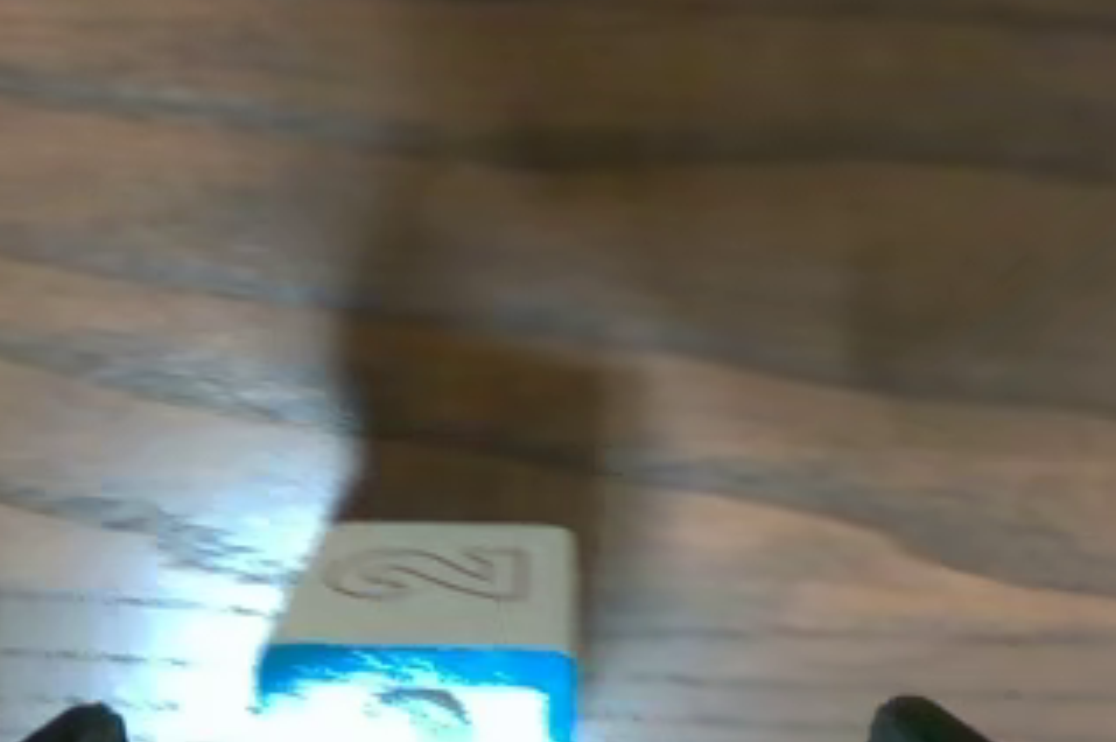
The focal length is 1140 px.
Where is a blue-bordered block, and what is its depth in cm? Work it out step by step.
Position in the image: (418, 670)
Opposite edges: (260, 708), (575, 708)
Size in pixels = 575 - 260 = 315 px
Actual size ≈ 2.9 cm
Depth = focal length · actual size / size in pixels = 1140 · 2.9 / 315 = 10.5 cm
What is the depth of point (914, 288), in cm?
12.2
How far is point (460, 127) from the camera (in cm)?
12.2
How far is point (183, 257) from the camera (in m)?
0.128
